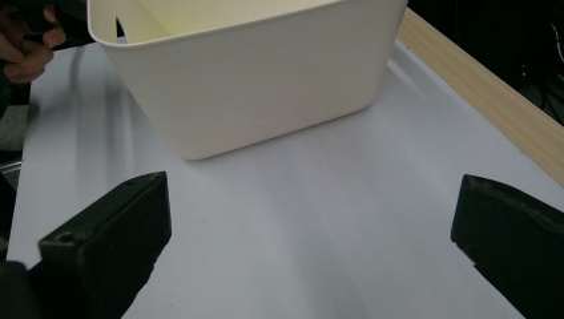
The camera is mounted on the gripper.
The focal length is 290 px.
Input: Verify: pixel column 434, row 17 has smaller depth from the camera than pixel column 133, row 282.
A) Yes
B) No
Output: B
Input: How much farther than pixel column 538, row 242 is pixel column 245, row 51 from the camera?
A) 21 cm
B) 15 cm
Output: B
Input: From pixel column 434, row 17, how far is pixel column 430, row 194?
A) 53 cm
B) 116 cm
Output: B
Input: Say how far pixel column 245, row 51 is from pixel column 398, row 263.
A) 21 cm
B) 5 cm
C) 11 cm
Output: A
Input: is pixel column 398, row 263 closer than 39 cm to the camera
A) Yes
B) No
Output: A
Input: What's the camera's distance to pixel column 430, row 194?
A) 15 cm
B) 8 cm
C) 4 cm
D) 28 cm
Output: D
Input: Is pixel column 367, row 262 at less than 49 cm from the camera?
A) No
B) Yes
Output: B
